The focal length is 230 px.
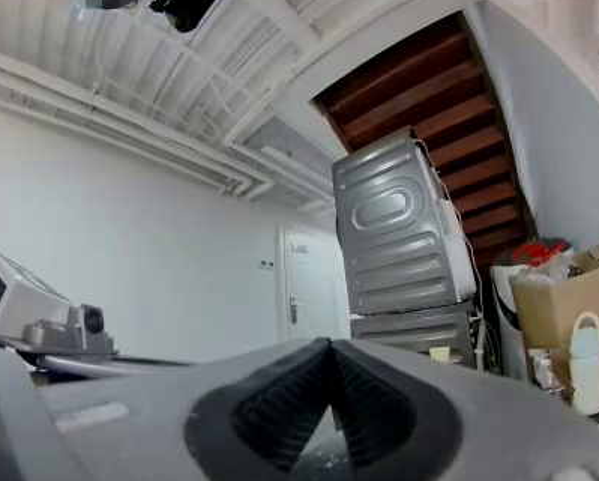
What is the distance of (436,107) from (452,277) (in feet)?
4.74

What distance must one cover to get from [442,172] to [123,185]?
2.85 m

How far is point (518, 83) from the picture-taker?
0.87m

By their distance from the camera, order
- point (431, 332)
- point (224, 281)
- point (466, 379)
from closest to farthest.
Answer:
point (466, 379), point (431, 332), point (224, 281)

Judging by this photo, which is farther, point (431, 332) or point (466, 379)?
point (431, 332)

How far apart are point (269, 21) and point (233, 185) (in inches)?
63.54

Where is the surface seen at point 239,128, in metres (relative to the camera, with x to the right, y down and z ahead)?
(-0.497, -0.886, 1.681)

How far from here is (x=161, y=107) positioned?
1.72 metres

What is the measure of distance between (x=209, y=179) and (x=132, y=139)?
0.82 metres

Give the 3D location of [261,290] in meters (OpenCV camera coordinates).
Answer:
(-0.415, 0.553, 2.479)

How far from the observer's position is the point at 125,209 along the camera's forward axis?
1.72 meters

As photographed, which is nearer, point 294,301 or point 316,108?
point 316,108

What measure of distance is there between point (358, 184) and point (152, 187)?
1875 millimetres

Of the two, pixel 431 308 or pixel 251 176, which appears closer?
pixel 431 308

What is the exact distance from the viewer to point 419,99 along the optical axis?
135.8 cm

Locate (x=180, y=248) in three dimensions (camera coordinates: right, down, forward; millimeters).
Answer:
(-1090, 84, 1998)

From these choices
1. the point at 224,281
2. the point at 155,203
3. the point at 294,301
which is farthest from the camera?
the point at 294,301

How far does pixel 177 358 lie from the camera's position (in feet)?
5.59

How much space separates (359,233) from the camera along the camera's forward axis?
1045 millimetres

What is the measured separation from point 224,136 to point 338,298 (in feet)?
8.55

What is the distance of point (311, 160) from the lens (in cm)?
243.3

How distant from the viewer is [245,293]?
2.33 m

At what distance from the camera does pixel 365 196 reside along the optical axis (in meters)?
1.06
